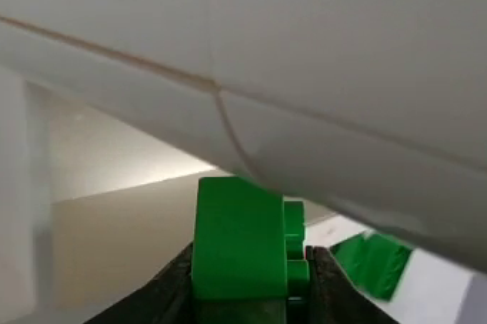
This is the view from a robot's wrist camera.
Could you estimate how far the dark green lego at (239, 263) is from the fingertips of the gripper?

30 mm

